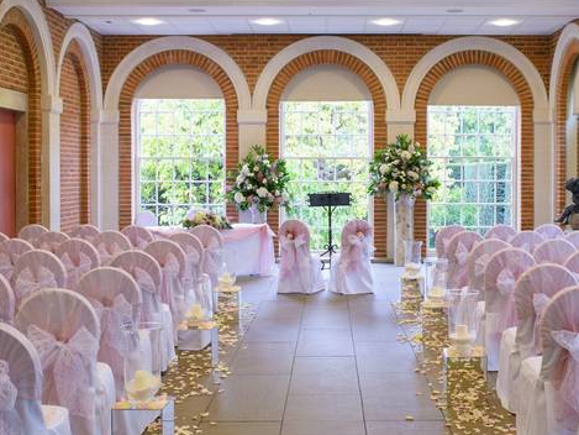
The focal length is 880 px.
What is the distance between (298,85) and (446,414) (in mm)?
10389

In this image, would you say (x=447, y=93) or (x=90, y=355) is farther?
(x=447, y=93)

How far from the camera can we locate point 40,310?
178 inches

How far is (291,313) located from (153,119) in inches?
273

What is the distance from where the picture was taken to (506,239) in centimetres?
938

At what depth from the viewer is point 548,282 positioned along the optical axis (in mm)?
5203

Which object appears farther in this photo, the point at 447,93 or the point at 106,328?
the point at 447,93

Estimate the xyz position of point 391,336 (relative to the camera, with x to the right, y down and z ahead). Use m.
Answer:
(1.00, 1.16, 8.54)

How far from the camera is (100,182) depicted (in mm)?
15485

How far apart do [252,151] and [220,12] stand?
2676 mm

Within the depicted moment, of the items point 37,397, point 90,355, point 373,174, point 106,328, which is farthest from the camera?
point 373,174

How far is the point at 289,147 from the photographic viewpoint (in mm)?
15656

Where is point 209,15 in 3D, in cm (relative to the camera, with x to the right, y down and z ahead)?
(-118, -298, 1317)

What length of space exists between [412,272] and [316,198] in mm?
2898

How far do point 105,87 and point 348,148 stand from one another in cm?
433

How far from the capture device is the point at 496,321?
695 cm

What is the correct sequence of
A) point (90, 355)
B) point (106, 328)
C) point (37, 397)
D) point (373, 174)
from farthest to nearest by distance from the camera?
point (373, 174)
point (106, 328)
point (90, 355)
point (37, 397)

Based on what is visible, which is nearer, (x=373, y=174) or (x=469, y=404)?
(x=469, y=404)

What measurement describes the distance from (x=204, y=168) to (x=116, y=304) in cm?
1037

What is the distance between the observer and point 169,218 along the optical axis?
1601 centimetres

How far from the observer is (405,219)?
1472 centimetres

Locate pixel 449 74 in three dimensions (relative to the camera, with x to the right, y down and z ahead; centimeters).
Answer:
(282, -250, 1532)

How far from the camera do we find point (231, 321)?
362 inches
